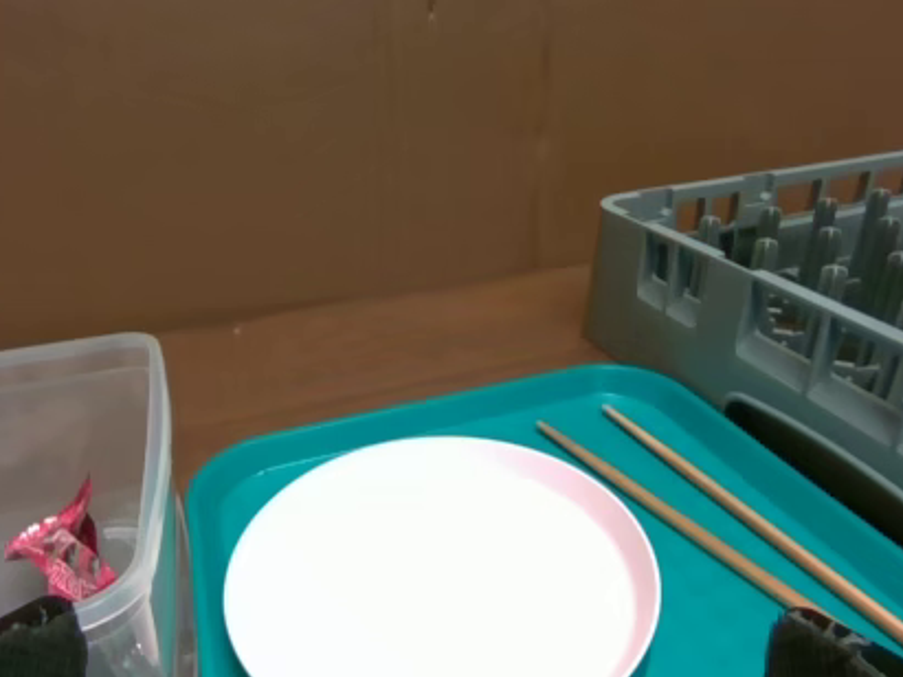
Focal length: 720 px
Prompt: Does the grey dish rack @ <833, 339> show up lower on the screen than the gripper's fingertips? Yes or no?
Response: No.

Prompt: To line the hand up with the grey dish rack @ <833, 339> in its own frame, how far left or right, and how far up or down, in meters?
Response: Go 0.199 m right and 0.061 m down.

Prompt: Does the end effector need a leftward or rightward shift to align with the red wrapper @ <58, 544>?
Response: The answer is left.

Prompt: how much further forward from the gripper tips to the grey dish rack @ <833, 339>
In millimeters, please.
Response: Around 252 mm to go.

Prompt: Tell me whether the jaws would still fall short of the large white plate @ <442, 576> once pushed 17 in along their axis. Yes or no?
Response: No

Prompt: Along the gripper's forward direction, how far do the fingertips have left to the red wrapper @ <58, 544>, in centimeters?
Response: Roughly 16.1 cm ahead of the tips.

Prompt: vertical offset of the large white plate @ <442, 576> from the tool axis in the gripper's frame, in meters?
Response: Go 0.148 m down.

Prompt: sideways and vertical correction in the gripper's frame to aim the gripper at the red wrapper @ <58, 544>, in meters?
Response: Shift 0.151 m left and 0.114 m down.

